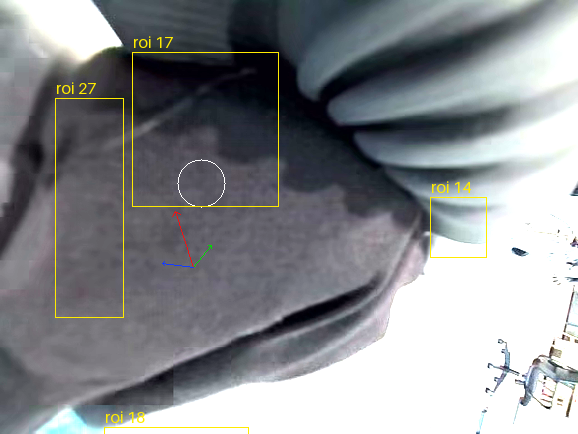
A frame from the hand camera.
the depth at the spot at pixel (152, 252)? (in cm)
~6.0 cm
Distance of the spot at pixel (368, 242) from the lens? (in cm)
~7.0 cm
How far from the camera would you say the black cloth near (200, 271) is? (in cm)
~6.3 cm
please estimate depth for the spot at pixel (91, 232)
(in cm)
~5.8 cm
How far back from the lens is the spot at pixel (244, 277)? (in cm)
~6.7 cm
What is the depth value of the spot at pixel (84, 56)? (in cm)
~7.2 cm
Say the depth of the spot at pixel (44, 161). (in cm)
~6.0 cm
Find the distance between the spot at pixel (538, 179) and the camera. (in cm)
~6.3 cm
